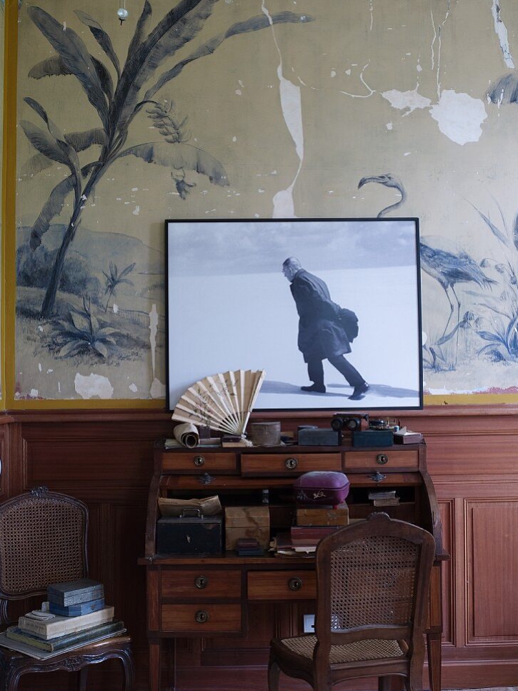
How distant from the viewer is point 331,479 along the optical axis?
3.13 metres

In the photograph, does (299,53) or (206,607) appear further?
(299,53)

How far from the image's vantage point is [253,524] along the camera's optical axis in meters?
3.24

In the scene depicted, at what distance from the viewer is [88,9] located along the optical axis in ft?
12.3

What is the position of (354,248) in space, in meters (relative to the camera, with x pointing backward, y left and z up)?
(-3.71, -0.49, 0.50)

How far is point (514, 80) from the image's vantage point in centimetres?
379

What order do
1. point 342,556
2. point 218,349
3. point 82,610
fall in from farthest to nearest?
point 218,349
point 82,610
point 342,556

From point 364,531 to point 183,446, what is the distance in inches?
43.3

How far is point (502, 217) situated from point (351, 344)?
105cm

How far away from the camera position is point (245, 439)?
134 inches

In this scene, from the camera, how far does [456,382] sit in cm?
373

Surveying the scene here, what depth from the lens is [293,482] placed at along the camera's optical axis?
332 centimetres

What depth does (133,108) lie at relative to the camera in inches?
147

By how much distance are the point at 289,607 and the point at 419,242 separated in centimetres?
198

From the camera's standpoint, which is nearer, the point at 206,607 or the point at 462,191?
the point at 206,607

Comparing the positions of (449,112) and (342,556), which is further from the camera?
(449,112)

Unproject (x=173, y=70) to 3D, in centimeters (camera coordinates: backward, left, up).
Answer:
(-375, 45, 143)

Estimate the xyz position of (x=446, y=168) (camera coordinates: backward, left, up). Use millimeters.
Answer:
(-3763, -988, 928)

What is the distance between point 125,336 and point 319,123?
58.9 inches

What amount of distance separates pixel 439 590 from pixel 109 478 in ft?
5.62

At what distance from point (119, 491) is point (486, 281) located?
220 centimetres

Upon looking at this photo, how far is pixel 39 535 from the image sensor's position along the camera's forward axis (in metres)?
3.40

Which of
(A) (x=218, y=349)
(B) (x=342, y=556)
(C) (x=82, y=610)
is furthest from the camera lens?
(A) (x=218, y=349)
